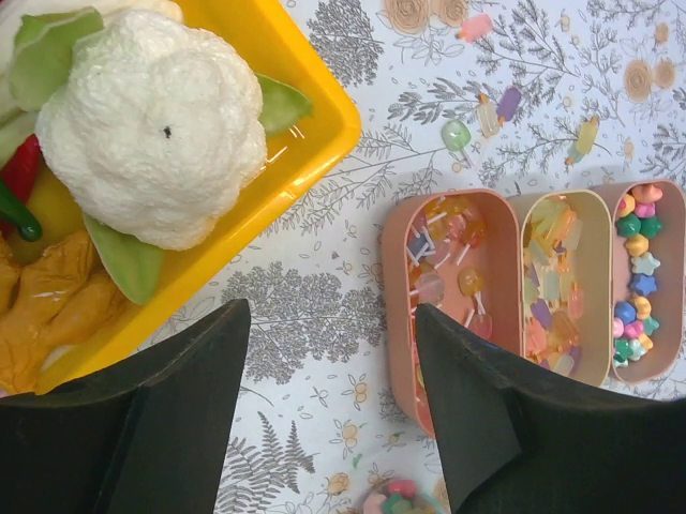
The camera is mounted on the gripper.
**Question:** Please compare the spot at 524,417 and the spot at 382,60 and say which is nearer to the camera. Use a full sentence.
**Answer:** Between the spot at 524,417 and the spot at 382,60, the one more in the foreground is the spot at 524,417.

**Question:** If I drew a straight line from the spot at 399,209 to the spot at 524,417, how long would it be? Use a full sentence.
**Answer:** The spot at 399,209 and the spot at 524,417 are 25.7 centimeters apart.

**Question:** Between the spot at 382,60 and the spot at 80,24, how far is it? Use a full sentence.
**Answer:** The straight-line distance between the spot at 80,24 and the spot at 382,60 is 20.2 centimeters.

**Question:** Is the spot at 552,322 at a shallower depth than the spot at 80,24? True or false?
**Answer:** false

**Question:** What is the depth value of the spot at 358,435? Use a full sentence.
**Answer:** The distance from the camera to the spot at 358,435 comes out to 33.9 centimeters.

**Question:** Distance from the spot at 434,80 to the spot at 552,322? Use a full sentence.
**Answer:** Measured point to point, the spot at 552,322 and the spot at 434,80 are 24.3 centimeters apart.

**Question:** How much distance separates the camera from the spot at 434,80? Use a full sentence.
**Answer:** From the lens, the spot at 434,80 is about 32.9 centimeters away.

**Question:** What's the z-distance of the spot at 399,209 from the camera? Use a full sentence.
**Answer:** In camera coordinates, the spot at 399,209 has a depth of 31.3 centimeters.

